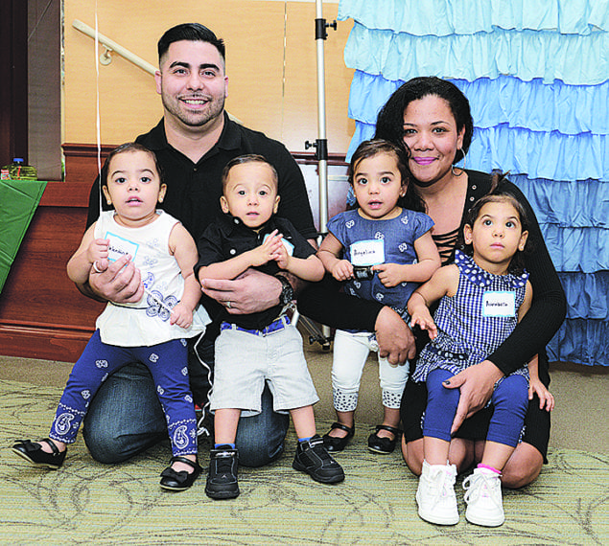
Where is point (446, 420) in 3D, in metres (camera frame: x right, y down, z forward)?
(0.32, 0.33, 1.27)

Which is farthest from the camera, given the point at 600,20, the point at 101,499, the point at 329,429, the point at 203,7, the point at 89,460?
the point at 203,7

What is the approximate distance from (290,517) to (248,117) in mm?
2480

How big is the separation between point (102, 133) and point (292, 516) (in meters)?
2.59

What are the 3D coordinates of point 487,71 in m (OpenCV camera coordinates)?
(0.76, -0.83, 2.36)

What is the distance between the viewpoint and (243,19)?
3148mm

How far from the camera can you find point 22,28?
131 inches

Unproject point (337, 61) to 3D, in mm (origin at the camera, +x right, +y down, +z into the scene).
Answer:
(182, -1180, 3188)

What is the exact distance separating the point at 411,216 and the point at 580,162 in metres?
1.24

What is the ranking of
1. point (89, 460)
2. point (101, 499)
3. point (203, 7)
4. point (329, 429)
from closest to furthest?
point (101, 499)
point (89, 460)
point (329, 429)
point (203, 7)

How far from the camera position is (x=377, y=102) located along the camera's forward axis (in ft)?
8.05

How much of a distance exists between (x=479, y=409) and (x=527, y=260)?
1.38 feet

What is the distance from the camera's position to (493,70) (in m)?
2.36

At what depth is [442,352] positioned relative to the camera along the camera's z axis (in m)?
1.42

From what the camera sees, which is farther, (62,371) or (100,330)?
(62,371)

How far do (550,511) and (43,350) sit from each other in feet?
7.17

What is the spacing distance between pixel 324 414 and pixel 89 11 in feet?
8.33

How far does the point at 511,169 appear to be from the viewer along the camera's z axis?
2389 millimetres

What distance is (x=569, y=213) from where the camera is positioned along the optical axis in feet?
7.95

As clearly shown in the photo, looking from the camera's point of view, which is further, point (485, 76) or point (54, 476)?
point (485, 76)

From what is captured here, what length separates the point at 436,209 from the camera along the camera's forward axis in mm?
1650

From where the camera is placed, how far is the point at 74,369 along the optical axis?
4.70 ft

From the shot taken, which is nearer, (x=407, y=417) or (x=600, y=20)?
(x=407, y=417)
